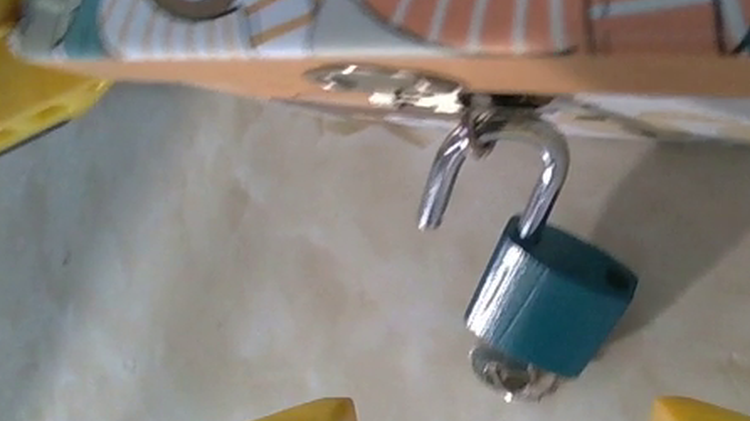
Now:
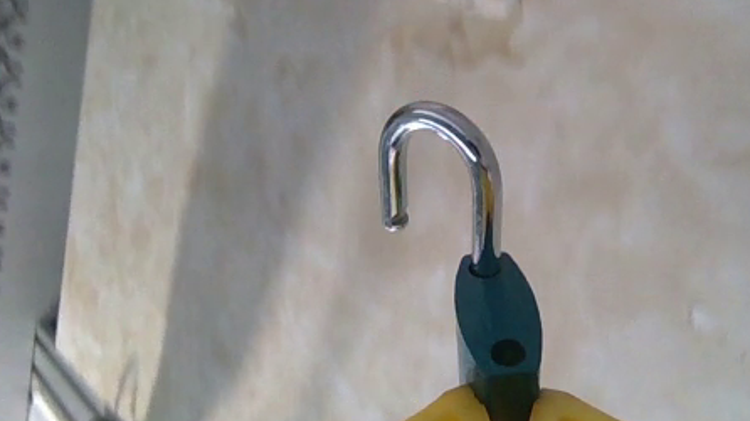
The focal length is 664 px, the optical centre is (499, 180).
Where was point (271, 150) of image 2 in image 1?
[58, 188]
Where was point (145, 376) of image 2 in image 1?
out of view
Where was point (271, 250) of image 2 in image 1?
[45, 327]
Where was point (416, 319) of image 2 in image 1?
out of view
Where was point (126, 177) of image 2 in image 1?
out of view
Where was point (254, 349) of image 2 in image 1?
out of view
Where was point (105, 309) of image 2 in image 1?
out of view
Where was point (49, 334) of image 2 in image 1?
out of view
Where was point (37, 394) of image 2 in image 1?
out of view
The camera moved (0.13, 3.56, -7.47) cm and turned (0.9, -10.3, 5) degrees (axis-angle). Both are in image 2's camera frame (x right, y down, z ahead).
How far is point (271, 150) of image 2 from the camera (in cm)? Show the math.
Same point in image 1: (58, 188)
Lens distortion: small
Without the rotation = (58, 188) rotated by (-0.9, 10.3, -5) degrees = (215, 227)
Parallax in y = 227 − 150 = 77 px
Pixels from centre = 227 − 180 = 47 px
Depth = (focal length × move down − pixels from centre × move ahead) / parallax = (664 × 3.56 − 47 × (-7.47)) / 77 = (2363.84 − (-351.09)) / 77 = 2714.93 / 77 = 35.3 cm
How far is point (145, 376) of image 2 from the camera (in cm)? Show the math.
Same point in image 1: out of view, so can't triangulate
Depth by eye ≈ 45.6 cm
